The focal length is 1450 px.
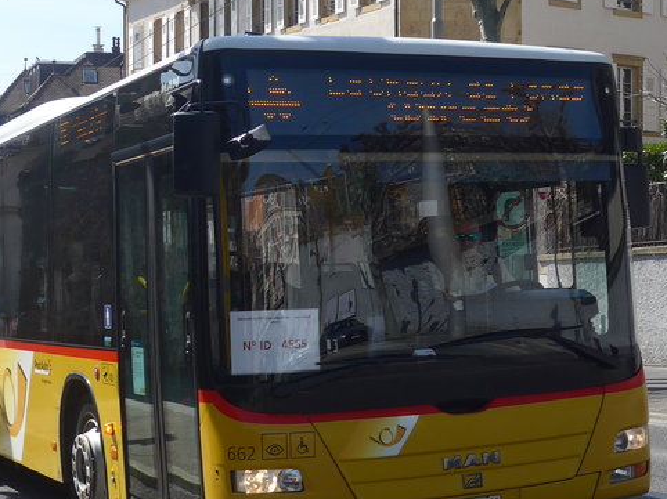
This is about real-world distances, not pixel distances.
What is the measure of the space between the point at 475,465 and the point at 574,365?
0.76m

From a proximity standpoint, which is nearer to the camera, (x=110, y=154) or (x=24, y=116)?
(x=110, y=154)

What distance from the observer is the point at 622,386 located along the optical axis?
7523mm

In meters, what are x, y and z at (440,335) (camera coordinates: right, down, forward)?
(0.52, 0.42, 7.07)

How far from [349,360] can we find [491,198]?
1.14 meters

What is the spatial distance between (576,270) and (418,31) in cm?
2982

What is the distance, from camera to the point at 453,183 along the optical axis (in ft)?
23.7

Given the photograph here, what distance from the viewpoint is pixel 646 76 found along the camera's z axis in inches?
1519

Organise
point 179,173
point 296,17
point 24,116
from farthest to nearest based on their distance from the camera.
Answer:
1. point 296,17
2. point 24,116
3. point 179,173

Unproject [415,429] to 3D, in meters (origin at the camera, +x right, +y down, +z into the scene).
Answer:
(0.40, 0.86, 6.97)

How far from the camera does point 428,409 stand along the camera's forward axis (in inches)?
275

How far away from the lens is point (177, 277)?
7304 millimetres

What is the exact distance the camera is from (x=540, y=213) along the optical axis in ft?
24.3

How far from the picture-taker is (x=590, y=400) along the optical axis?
7417 mm

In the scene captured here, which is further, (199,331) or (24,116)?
(24,116)

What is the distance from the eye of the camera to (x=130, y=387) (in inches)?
321

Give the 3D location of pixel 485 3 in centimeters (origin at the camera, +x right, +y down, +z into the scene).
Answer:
(213, -346, 2023)

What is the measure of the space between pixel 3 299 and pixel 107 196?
284cm

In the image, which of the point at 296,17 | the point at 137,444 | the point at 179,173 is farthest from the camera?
the point at 296,17

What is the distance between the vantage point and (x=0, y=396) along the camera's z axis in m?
11.4

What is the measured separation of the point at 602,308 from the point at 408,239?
119 cm

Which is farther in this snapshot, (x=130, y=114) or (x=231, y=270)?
(x=130, y=114)

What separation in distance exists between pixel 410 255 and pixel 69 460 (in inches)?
141
